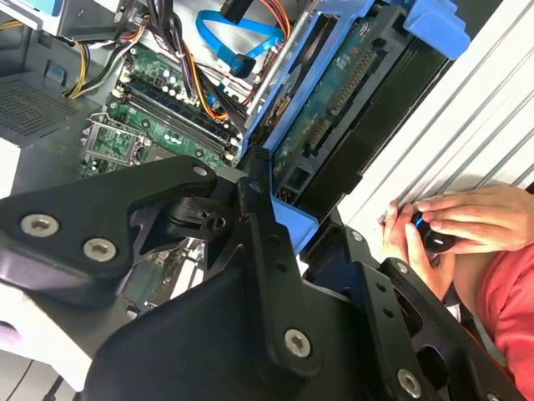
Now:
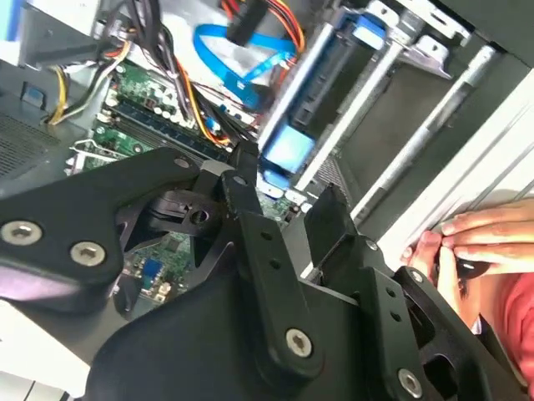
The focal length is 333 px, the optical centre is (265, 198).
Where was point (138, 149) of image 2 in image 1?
[146, 124]
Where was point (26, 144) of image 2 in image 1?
[50, 111]
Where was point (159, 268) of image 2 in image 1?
hidden
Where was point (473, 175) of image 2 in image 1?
[443, 158]
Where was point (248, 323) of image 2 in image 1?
on the gripper
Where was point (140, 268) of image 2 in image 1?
hidden
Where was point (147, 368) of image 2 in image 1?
on the gripper
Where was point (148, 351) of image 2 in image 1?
on the gripper
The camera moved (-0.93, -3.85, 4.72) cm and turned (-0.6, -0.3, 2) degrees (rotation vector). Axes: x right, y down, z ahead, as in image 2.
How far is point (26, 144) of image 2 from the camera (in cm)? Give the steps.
In image 1: (50, 111)
Lens distortion: small
Corrected for the turn = (50, 111) rotated by (0.6, 0.3, -2) degrees = (49, 115)
Disparity in y = 115 - 144 = -29 px
Pixels from centre = 115 - 198 = -83 px
Depth = (focal length * move down - pixels from centre * move ahead) / disparity = (333 * (-3.85) - (-83) * 4.72) / (-29) = (-1282.05 - (-391.76)) / (-29) = -890.29 / (-29) = 30.7 cm
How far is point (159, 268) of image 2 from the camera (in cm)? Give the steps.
In image 1: hidden, so can't triangulate
Depth ~ 44.6 cm
